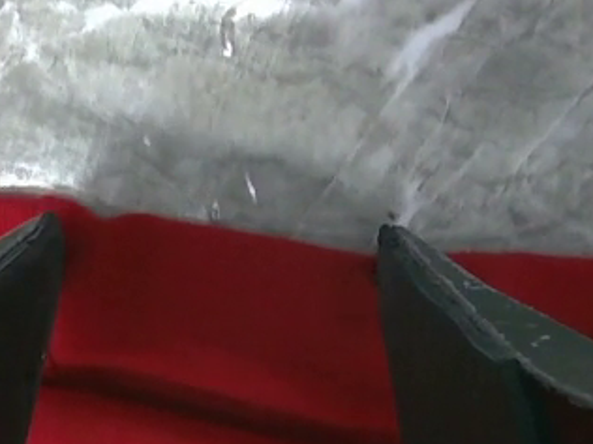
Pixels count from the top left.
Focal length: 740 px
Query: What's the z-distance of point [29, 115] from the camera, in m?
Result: ~0.152 metres.
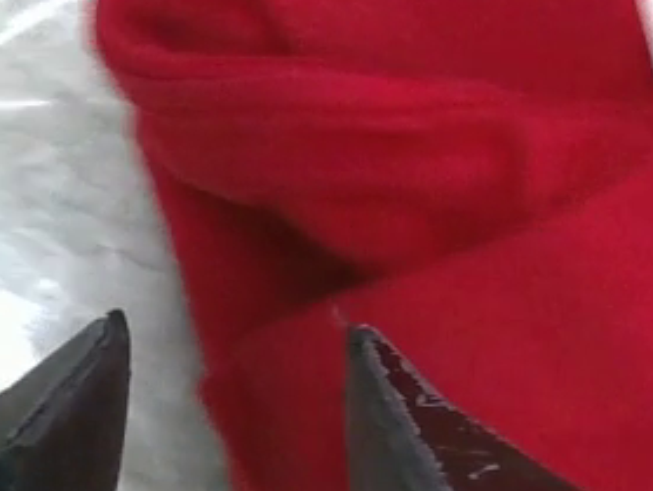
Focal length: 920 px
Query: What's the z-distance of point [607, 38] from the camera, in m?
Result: ~0.186 metres.
